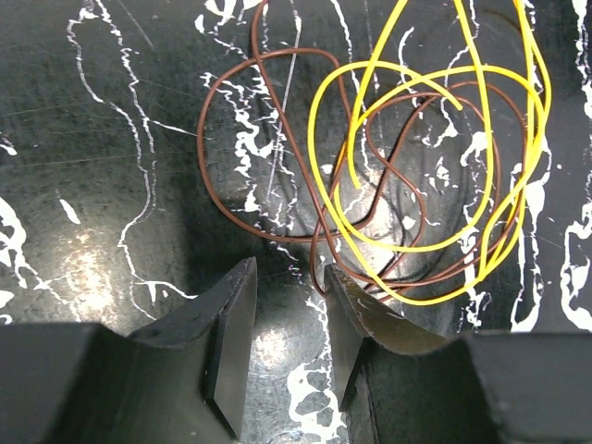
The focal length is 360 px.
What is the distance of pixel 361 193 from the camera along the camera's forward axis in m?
0.164

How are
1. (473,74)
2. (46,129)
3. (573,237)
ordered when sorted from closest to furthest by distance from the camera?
(46,129) → (473,74) → (573,237)

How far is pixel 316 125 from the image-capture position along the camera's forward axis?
155 mm

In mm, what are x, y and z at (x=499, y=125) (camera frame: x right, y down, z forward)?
(103, -51, 182)

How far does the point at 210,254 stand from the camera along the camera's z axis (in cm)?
14.8

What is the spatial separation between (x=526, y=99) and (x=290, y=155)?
131 millimetres

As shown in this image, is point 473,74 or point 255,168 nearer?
point 255,168

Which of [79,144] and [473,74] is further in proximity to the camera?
[473,74]

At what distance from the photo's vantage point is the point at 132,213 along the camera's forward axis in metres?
0.138

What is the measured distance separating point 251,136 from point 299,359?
102 mm

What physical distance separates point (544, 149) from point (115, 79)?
0.687 feet

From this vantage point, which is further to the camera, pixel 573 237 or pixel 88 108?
pixel 573 237

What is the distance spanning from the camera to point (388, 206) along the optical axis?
0.555ft

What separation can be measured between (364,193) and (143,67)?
104 mm

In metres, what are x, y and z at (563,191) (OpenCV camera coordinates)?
(0.150, -0.019, 0.200)

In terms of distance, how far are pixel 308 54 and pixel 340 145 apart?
40 millimetres

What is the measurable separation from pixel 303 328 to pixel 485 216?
0.110 meters

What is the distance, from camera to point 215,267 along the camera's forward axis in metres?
0.150

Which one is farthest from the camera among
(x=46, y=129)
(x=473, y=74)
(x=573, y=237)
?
(x=573, y=237)

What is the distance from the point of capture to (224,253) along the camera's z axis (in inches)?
5.90

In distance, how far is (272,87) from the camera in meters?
0.147

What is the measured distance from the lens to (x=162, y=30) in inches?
5.25

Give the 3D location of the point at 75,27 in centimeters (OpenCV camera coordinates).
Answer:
(-7.8, -7.0, 12.5)
